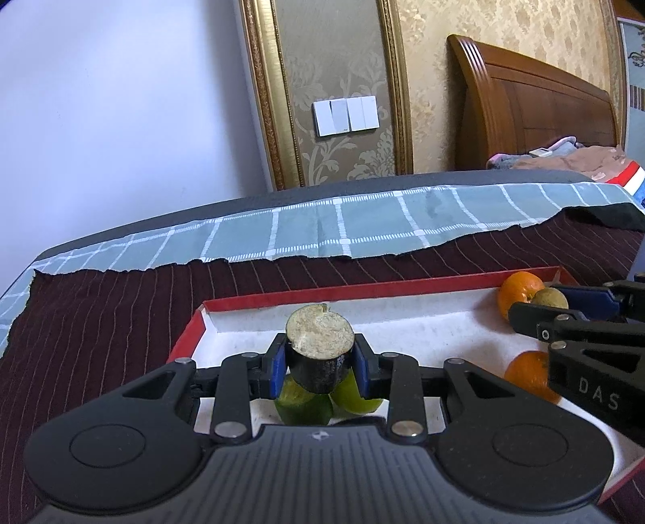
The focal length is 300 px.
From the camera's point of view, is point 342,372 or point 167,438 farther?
point 342,372

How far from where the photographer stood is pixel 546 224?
31.7cm

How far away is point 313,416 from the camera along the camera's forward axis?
0.15m

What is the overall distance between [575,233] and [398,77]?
61.9 cm

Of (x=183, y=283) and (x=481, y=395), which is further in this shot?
(x=183, y=283)

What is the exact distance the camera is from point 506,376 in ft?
0.50

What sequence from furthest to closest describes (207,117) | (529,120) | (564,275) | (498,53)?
(529,120) > (498,53) > (207,117) > (564,275)

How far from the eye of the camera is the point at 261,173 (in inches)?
31.06

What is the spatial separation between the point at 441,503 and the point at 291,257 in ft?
0.97

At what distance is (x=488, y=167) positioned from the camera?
2.538 ft

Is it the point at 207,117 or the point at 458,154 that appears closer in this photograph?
the point at 207,117

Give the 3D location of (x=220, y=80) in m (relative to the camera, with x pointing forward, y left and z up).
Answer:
(0.628, 0.251, 0.476)

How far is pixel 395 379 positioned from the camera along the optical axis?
0.09m

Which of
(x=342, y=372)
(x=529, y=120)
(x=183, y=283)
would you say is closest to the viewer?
(x=342, y=372)

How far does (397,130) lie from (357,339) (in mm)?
778

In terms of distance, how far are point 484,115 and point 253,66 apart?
2.239ft

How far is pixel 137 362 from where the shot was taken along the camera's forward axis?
0.742ft

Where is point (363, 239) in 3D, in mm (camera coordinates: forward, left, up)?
(357, -52, 34)

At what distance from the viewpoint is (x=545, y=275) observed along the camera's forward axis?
0.21 m

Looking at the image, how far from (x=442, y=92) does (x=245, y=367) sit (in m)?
1.01

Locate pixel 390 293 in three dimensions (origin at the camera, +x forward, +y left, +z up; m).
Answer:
(0.224, -0.054, -0.020)

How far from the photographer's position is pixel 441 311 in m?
0.23

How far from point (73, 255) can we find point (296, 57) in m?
0.66
